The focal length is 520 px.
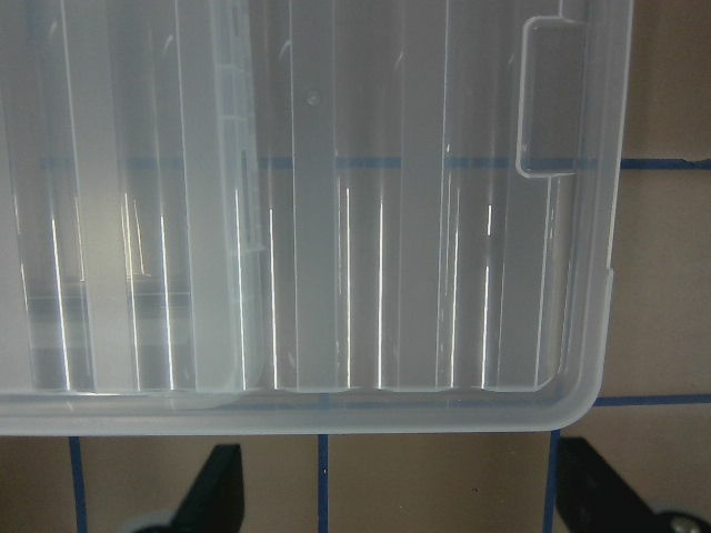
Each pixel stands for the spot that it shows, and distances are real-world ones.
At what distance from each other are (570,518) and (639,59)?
18.22 inches

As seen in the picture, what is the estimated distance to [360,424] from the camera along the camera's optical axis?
0.316 m

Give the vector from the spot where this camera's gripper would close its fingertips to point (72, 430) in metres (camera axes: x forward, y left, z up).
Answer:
(0.149, 0.183, -0.041)

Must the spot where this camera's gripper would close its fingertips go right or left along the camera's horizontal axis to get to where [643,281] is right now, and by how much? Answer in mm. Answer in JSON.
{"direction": "right", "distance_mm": 269}

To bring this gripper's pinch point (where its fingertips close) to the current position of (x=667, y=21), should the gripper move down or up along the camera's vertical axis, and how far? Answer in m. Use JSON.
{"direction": "up", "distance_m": 0.279}

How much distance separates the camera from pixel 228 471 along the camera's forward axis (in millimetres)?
130

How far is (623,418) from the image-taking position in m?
0.533

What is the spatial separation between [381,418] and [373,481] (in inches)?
9.84

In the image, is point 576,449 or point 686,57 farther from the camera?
point 686,57

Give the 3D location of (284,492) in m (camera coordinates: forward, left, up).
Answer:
(0.528, 0.074, -0.231)

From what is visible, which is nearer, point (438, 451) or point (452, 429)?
point (452, 429)

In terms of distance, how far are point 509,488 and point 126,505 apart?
0.394 metres

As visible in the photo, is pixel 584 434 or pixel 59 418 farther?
pixel 584 434

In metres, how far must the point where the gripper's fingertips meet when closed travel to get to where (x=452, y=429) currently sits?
0.168

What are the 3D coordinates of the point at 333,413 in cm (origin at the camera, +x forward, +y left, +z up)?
(31.9, 1.5, -9.1)

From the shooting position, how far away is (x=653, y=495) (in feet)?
1.809

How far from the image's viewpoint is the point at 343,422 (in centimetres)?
31.7

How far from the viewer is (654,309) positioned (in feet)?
1.681

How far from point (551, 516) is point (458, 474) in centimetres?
11.5

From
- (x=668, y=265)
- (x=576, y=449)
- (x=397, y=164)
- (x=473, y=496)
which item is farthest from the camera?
(x=473, y=496)

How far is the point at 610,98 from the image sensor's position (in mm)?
282

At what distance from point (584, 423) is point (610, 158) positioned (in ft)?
1.126

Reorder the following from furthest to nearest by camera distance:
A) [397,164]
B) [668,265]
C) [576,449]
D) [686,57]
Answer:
[668,265]
[686,57]
[397,164]
[576,449]

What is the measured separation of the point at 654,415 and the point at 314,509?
36.5 cm

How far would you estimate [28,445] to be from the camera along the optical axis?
0.505m

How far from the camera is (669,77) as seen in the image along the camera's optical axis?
0.471 meters

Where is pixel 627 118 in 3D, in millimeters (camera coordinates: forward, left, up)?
(477, -249, 137)
